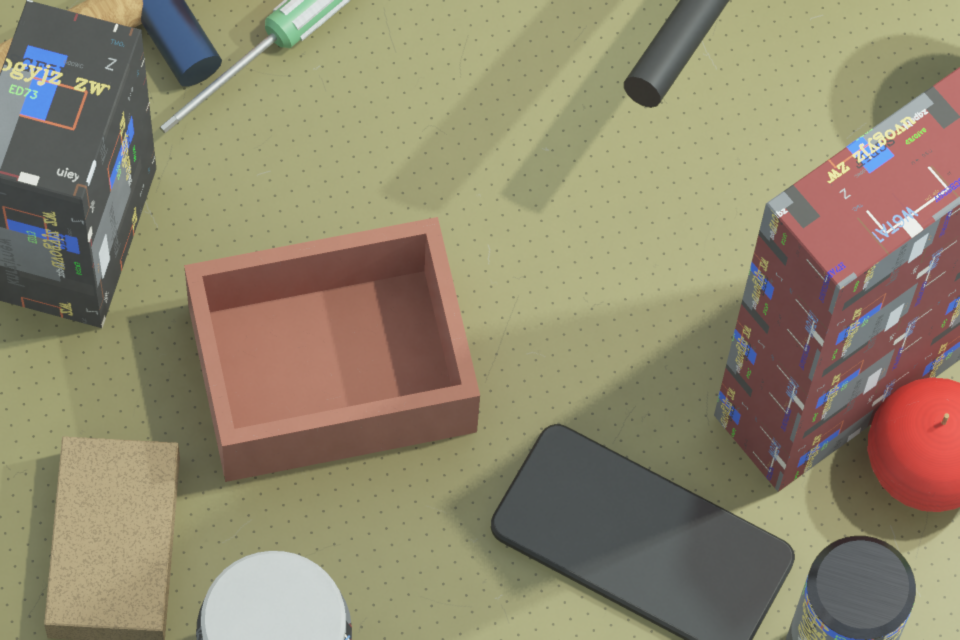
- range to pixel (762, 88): 2.11 m
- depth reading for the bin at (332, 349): 2.04 m
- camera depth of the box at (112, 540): 1.98 m
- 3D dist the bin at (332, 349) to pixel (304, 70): 0.17 m
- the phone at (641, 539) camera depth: 2.00 m
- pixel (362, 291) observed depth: 2.06 m
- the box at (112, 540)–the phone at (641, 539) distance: 0.27 m
